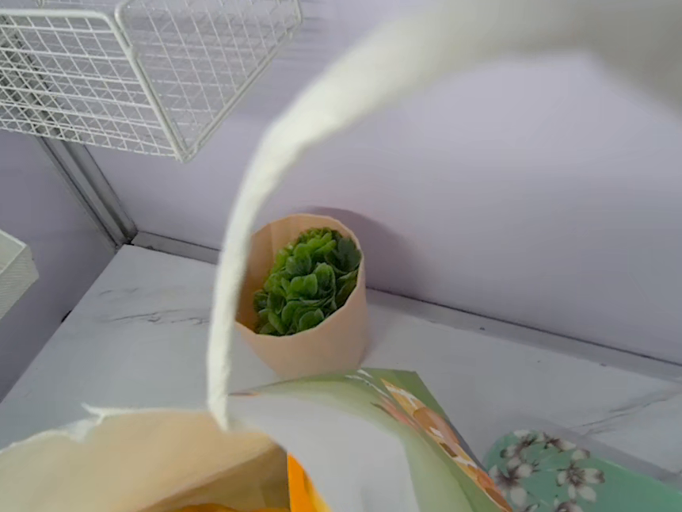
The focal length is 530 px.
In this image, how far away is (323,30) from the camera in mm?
406

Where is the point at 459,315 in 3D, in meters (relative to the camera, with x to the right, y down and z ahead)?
(0.130, 0.061, 0.574)

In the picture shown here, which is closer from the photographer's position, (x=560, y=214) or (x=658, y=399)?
(x=560, y=214)

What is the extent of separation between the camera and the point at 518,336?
54.6cm

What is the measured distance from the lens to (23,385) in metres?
0.618

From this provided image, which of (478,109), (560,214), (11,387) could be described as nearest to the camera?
(478,109)

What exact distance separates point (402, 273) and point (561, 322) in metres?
0.170

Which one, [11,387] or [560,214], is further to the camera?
[11,387]

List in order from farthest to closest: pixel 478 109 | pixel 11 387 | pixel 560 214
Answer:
1. pixel 11 387
2. pixel 560 214
3. pixel 478 109

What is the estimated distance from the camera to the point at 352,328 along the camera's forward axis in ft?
1.607

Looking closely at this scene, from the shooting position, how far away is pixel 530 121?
39.0 centimetres

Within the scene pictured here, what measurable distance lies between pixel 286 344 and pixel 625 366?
324mm

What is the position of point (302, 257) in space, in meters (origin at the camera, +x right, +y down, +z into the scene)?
(-0.035, 0.002, 0.491)

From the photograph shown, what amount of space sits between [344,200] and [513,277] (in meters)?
0.181

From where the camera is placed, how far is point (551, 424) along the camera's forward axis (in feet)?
1.568

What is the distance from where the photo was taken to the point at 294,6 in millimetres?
388

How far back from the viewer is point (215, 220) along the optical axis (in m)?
0.659

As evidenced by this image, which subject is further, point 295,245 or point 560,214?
point 295,245

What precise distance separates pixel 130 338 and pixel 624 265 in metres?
0.528

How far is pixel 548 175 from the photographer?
417 mm

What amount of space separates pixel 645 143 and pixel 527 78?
0.093 meters

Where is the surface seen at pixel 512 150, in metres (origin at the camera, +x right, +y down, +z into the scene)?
(0.136, -0.078, 0.414)

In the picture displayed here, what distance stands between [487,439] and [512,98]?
0.924 ft
